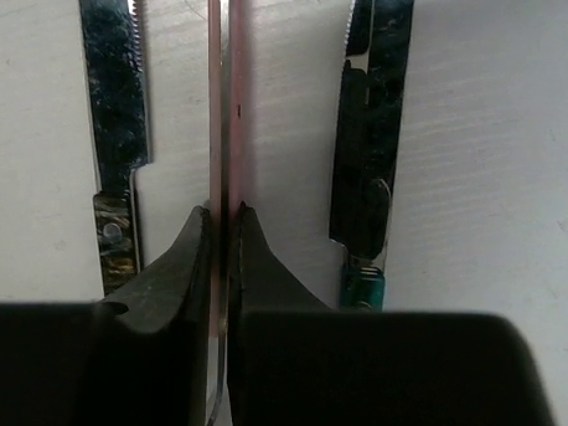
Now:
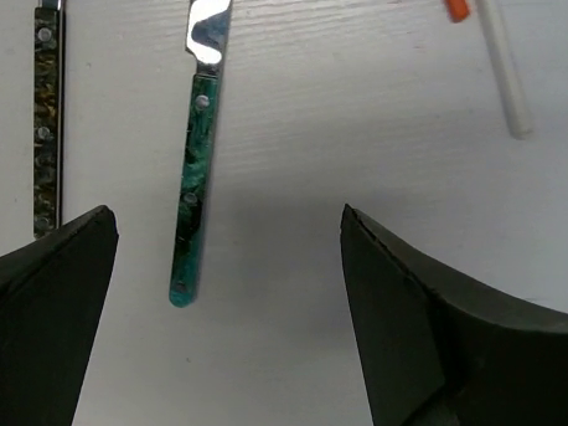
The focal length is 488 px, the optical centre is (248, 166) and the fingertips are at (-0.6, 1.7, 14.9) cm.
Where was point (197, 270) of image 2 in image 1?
out of view
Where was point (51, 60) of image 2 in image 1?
[126, 265]
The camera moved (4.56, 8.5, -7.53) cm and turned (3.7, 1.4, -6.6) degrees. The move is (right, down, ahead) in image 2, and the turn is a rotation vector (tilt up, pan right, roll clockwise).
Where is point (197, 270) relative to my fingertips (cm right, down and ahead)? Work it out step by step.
Same point in image 1: out of view, so can't triangulate
Depth ≈ 24.4 cm
Right of the camera = (x − centre x) × depth ÷ focal length = (197 − 248) × 24.4 ÷ 488 = -2.5 cm
Down from the camera = (y − centre y) × depth ÷ focal length = (270 − 166) × 24.4 ÷ 488 = 5.2 cm
From the fingertips = (right, down, depth) − fingertips = (-2.5, 5.2, 24.4) − (-0.6, 1.7, 14.9) = (-1.9, 3.5, 9.5) cm
Would the fingertips close on that exact spot? no
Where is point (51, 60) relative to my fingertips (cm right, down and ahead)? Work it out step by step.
Same point in image 1: (126, 265)
Lens distortion: small
Without the rotation = (126, 265) rotated by (-3.7, -1.4, 6.6) degrees = (99, 283)
Shift in y = 283 − 60 = 223 px
Pixels from centre = 283 − 166 = 117 px
Depth = (focal length × move down − pixels from centre × move ahead) ÷ shift = (488 × 8.5 − 117 × (-7.53)) ÷ 223 = (4148 − (-881.01)) ÷ 223 = 5029.01 ÷ 223 = 22.6 cm
Right of the camera = (x − centre x) × depth ÷ focal length = (51 − 248) × 22.6 ÷ 488 = -9.1 cm
Down from the camera = (y − centre y) × depth ÷ focal length = (60 − 166) × 22.6 ÷ 488 = -4.9 cm
From the fingertips = (right, down, depth) − fingertips = (-9.1, -4.9, 22.6) − (-0.6, 1.7, 14.9) = (-8.5, -6.6, 7.7) cm
Would the fingertips close on that exact spot? no
